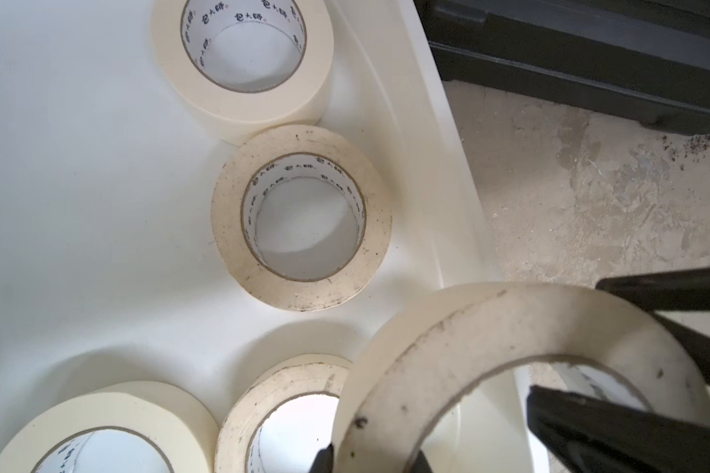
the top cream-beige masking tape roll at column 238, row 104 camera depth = 21.3 cm
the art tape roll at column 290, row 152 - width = 11.3 cm
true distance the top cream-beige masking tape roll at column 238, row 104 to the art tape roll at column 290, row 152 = 4.4 cm
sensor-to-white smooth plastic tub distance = 22.1 cm
